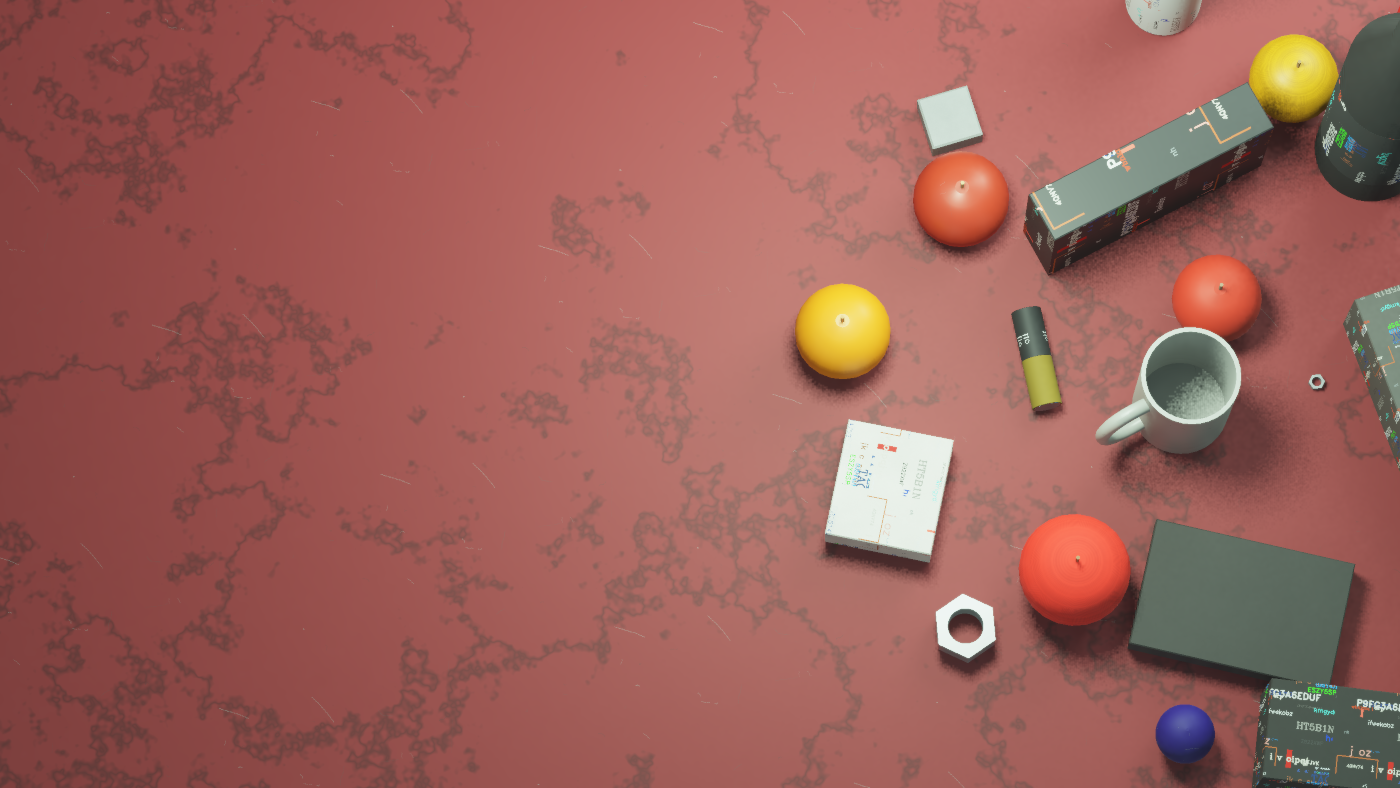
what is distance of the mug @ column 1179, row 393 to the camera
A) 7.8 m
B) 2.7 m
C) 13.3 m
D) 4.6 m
B) 2.7 m
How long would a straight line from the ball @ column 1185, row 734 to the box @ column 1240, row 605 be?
0.1 m
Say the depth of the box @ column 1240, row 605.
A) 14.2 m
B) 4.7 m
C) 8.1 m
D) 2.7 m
D) 2.7 m
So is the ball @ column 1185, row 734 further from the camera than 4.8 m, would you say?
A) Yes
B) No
B) No
